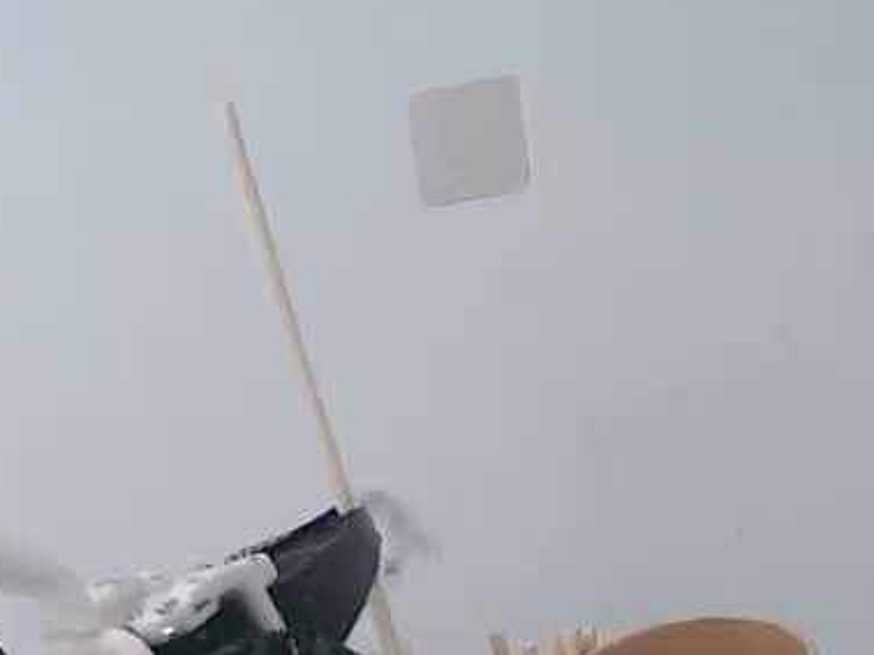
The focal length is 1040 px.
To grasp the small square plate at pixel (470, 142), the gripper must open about 5.6 cm.
